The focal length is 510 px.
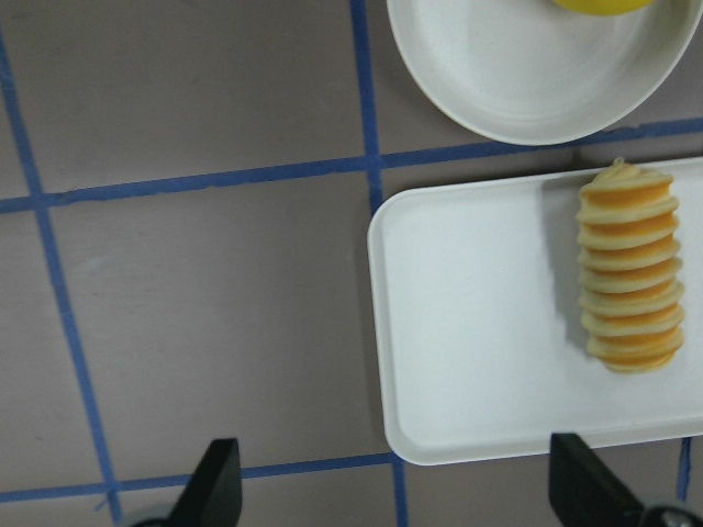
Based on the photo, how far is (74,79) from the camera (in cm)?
33.9

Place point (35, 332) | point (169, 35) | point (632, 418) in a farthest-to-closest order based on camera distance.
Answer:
point (632, 418), point (35, 332), point (169, 35)

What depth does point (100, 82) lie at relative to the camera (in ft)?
1.12

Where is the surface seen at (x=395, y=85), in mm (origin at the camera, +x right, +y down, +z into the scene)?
(26, -119, 345)

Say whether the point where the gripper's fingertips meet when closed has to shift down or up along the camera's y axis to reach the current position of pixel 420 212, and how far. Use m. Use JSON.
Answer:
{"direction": "up", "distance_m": 0.094}

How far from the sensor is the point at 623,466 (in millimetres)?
427

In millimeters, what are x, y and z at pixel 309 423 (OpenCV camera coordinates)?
(-40, 132, 411)

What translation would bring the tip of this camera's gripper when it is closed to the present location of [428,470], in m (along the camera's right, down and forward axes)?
(0.048, 0.116, 0.265)

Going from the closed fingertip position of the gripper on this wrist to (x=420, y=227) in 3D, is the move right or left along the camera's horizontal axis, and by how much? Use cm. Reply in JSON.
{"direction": "right", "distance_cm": 3.4}

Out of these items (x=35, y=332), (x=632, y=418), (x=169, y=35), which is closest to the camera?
(x=169, y=35)

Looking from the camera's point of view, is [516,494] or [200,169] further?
[516,494]

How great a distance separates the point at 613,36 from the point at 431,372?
10.62 inches

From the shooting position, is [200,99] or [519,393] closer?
[200,99]

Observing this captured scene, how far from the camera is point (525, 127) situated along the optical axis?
0.34m

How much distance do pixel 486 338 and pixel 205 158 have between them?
247 millimetres

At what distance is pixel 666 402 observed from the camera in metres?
0.41

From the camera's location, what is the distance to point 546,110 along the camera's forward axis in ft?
1.13

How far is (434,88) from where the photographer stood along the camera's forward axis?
326 mm

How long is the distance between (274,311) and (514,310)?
0.18 meters

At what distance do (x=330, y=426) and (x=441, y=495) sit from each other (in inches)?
4.55

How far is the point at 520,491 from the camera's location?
43.1cm

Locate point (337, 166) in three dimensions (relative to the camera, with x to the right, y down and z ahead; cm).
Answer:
(-1.4, -6.6, 35.8)

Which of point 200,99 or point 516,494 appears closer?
point 200,99

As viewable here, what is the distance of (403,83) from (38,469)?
42.2 cm

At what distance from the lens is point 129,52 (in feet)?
1.10

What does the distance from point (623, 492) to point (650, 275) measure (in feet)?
0.86

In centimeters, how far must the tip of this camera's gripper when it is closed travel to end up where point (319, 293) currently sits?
22.9
